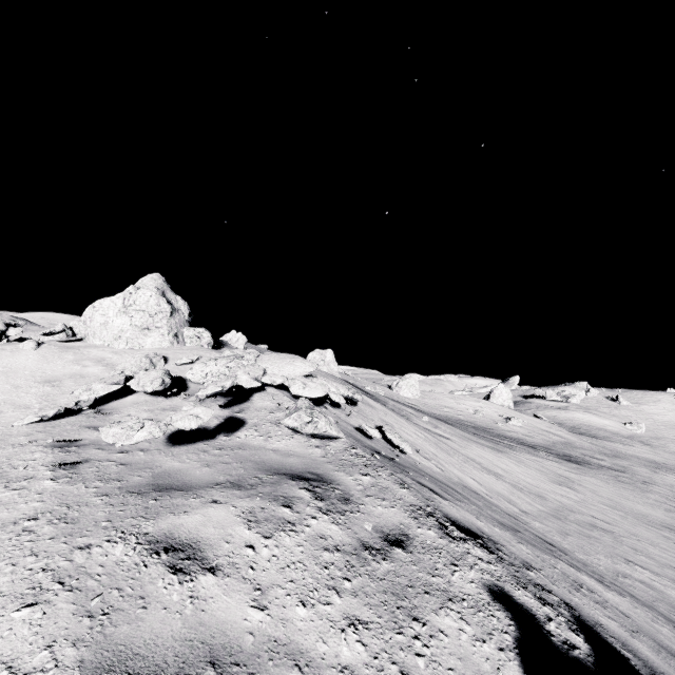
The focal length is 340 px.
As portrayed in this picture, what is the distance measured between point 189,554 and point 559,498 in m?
15.7

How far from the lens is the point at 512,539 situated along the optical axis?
5492mm

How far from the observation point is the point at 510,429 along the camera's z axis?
3469cm

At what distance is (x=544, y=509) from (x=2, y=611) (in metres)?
13.6

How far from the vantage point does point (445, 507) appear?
5.13 meters

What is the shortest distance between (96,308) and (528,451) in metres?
27.1

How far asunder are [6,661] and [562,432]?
1965 inches

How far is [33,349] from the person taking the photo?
371 inches

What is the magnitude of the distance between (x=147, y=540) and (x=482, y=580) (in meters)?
3.50

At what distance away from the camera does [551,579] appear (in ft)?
15.4

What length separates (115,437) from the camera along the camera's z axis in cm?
375

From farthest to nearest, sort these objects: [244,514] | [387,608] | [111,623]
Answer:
[244,514] → [387,608] → [111,623]

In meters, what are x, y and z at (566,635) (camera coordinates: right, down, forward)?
(2.32, 3.02, 3.42)

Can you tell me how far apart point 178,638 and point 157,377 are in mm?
5381

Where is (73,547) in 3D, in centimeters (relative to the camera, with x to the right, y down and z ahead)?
(-209, 166, 267)

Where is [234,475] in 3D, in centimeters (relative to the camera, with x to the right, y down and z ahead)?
(-136, 182, 446)

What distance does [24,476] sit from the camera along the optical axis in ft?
12.7

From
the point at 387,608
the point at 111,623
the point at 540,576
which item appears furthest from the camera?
the point at 540,576

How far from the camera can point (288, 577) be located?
3029 millimetres

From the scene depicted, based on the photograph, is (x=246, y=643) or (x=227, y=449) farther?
(x=227, y=449)

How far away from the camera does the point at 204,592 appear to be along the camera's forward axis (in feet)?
8.77

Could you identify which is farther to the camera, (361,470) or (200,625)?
(361,470)
